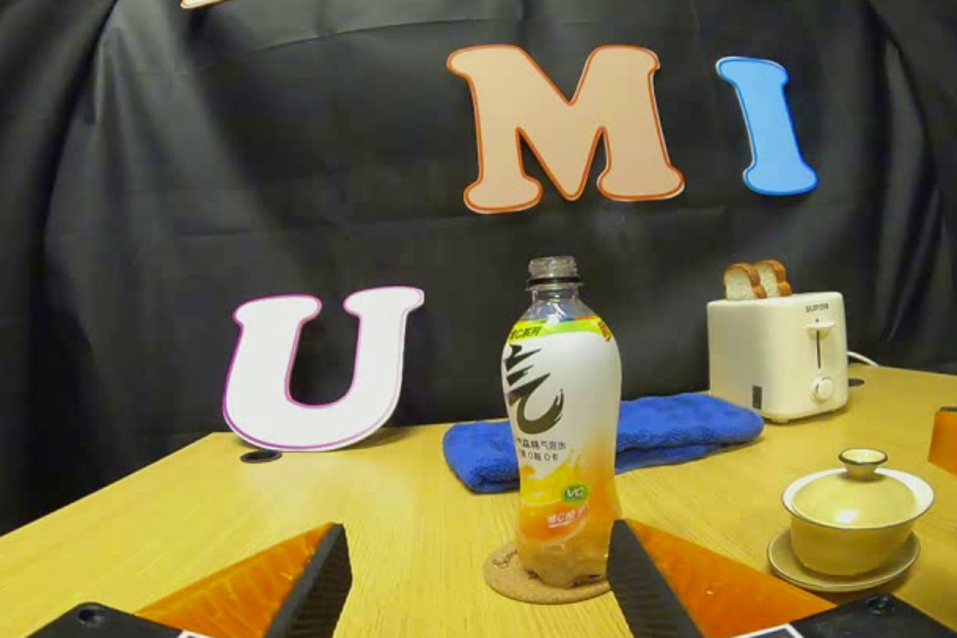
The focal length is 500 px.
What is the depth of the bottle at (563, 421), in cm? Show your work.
Actual size ≈ 5.4 cm
Endpoints: (508, 421), (616, 421)
Size in the image = 616 - 508 = 108 px
Distance = focal length · actual size / size in the image = 500 · 5.4 / 108 = 25.0 cm
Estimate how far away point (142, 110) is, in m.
0.672
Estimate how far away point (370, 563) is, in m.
0.293
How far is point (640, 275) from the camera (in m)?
0.765
